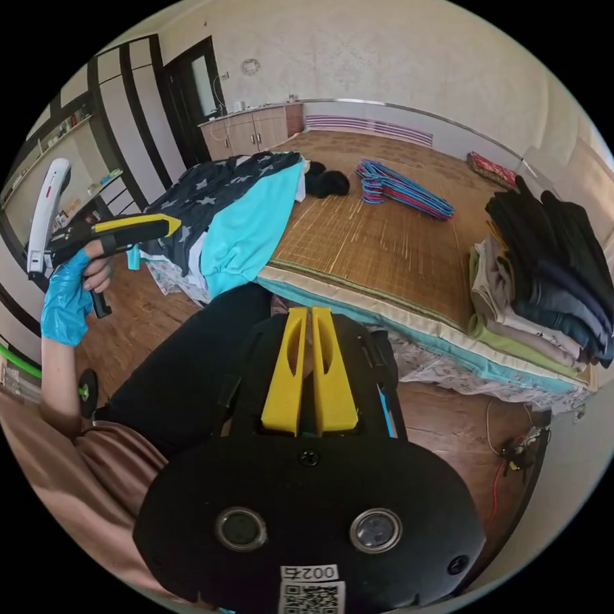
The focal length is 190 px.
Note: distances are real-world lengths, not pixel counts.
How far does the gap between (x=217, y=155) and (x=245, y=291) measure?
2881 mm

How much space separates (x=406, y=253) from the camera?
52.3cm

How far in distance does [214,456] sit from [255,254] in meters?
0.528

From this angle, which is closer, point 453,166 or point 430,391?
point 430,391

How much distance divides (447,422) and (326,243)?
44.17 inches

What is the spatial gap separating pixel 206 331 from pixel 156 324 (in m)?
1.339

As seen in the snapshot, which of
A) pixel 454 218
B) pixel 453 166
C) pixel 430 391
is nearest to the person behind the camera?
pixel 454 218

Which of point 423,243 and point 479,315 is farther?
point 423,243

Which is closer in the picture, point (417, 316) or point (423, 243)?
point (417, 316)

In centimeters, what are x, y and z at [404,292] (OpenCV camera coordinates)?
(25.3, -3.8, 45.0)

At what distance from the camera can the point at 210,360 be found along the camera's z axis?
0.319 meters

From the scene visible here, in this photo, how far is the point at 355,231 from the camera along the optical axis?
1.908 ft

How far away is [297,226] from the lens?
0.608 m

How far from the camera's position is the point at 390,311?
1.398 feet

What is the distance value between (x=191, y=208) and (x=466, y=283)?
0.951 meters

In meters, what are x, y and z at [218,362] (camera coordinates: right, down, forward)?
(-0.166, 0.103, 0.321)

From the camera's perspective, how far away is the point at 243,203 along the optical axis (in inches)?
22.31

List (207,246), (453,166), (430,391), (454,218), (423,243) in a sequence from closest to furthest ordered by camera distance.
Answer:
1. (207,246)
2. (423,243)
3. (454,218)
4. (430,391)
5. (453,166)

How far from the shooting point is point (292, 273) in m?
0.494

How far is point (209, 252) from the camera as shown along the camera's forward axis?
477 millimetres

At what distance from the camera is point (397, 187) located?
0.633m

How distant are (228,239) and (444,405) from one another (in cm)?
128.7

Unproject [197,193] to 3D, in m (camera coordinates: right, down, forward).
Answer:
(-0.468, -0.484, 0.647)
